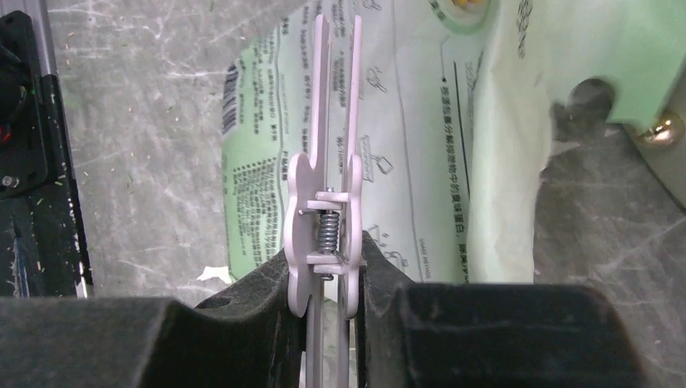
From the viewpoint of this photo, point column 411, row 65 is 19.1 cm away.
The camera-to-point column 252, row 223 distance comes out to 21.3 cm.
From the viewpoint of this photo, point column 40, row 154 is 35.3 cm away.
